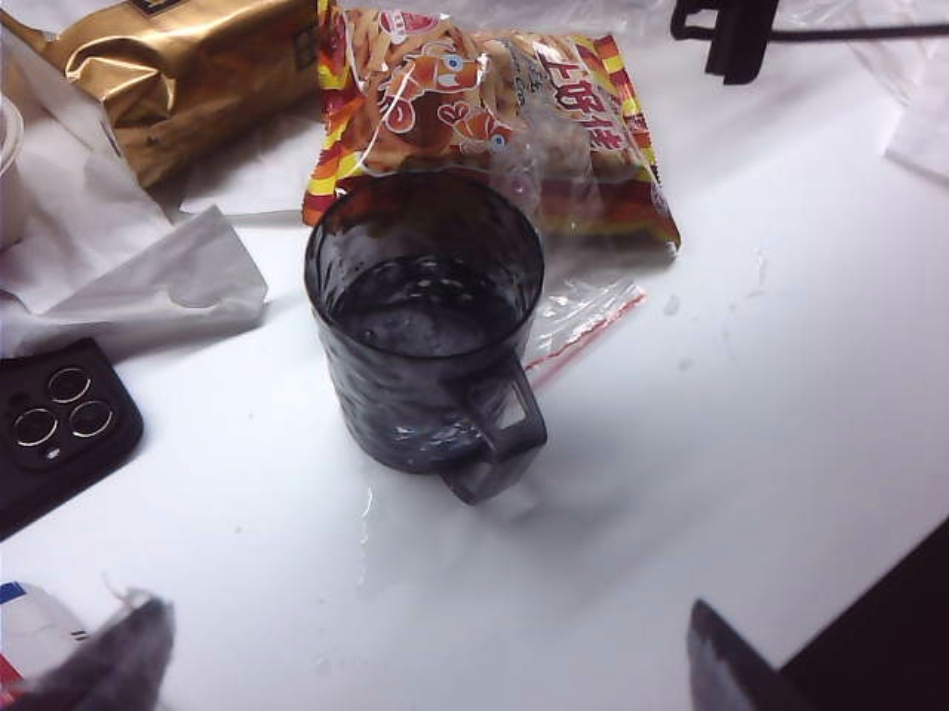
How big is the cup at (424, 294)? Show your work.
True span ≈ 11.6 cm
Edge pixels: (422, 172), (427, 472)
Apparent span = √((427 − 422)² + (472 − 172)²) = 300 px
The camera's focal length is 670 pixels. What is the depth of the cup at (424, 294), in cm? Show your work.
Depth = focal length × true span / apparent span = 670 × 11.6 / 300 = 25.9 cm
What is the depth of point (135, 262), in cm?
27.1
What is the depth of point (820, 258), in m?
0.36
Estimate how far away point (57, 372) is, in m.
0.28
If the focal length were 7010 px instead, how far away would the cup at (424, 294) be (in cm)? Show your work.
Depth = focal length × true span / apparent span = 7010 × 11.6 / 300 = 271.1 cm
